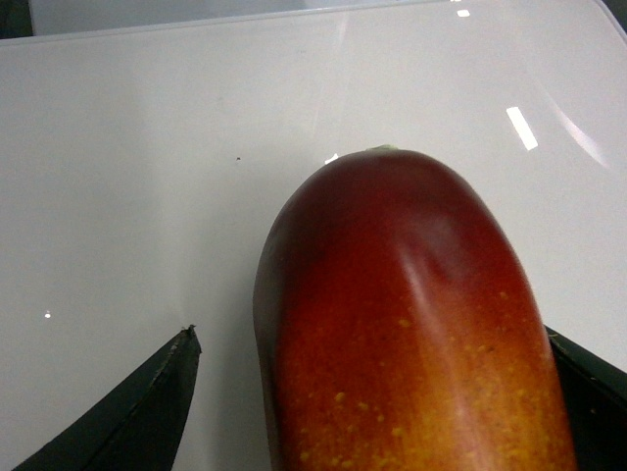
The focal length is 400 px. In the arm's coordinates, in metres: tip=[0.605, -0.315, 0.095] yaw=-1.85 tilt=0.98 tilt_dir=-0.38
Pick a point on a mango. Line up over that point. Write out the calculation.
Mango: at (411, 334)
Going straight down, the gripper lands at: (356, 333)
Gap right in the image ≈ 0.001 m
Gap up in the image ≈ -0.008 m
Image right, in the arm's axes = (cos(yaw), sin(yaw)) = (cos(-1.85), sin(-1.85)) = (-0.276, -0.961)
Image up, in the arm's axes = (-sin(yaw), cos(yaw)) = (0.961, -0.276)
Move = gap right * image right + gap up * image up = 0.001 * (-0.276, -0.961) + (-0.008) * (0.961, -0.276) = (-0.008, 0.001) m
Target = tip + move = (0.605, -0.315) + (-0.008, 0.001) = (0.597, -0.314) m
Distance to move = sqrt((-0.008)^2 + 0.001^2) = 0.008 m
Already lined up (within 0.02 m)? 0.008 < 0.02, so yes
